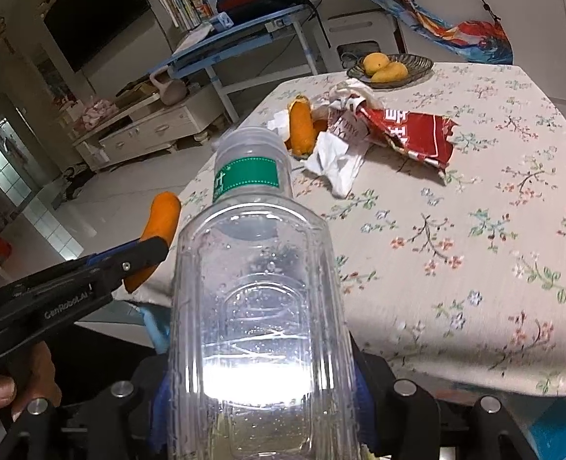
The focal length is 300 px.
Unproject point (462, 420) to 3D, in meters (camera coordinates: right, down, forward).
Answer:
(0.052, 0.052, 0.061)

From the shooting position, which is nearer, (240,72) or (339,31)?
(339,31)

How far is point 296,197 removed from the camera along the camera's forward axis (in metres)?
0.29

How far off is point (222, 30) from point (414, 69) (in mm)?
944

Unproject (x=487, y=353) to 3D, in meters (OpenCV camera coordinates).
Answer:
(0.126, 0.070, 0.139)

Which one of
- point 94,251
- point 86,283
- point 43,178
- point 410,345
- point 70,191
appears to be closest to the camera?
point 86,283

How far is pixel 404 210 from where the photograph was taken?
22.4 centimetres

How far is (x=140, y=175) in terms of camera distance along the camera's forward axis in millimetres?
1860

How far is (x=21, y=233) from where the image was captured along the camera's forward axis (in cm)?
272.6

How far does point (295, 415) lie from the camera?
0.07m

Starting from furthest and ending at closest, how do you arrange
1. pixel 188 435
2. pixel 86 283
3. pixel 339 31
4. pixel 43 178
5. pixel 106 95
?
1. pixel 43 178
2. pixel 106 95
3. pixel 339 31
4. pixel 86 283
5. pixel 188 435

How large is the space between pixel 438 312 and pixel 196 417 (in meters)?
0.14

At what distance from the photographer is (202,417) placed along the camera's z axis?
7.1 centimetres

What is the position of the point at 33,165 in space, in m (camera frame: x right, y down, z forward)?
(-3.696, -1.090, 3.295)

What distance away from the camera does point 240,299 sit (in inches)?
3.66

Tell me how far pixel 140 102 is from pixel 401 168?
187.5cm

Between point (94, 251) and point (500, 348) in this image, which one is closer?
point (500, 348)

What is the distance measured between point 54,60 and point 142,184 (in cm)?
194.5

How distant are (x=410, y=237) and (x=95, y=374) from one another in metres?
0.34

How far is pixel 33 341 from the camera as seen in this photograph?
9.3 centimetres

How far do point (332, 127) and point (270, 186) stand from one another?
0.693 feet

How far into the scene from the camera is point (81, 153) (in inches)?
93.56

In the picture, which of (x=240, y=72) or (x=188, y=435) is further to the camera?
(x=240, y=72)
